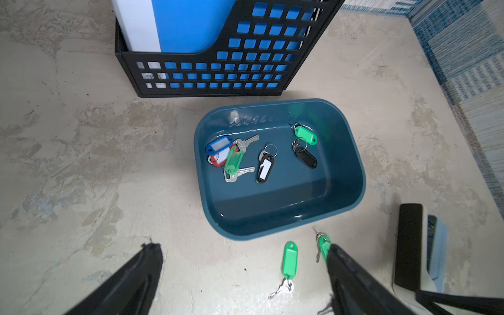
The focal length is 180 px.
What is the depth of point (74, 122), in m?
0.257
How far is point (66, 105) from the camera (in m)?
0.261
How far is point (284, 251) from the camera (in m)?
0.275
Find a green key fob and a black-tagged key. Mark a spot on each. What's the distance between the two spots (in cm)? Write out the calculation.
Green key fob: at (303, 134), depth ≈ 33.1 cm
Black-tagged key: at (302, 152), depth ≈ 32.1 cm
Difference in the image plane ≈ 3.3 cm
Depth difference = 33.1 - 32.1 = 1.0 cm
Distance = √(difference in the image plane² + depth difference²) = √(3.3² + 1.0²) = 3.4 cm
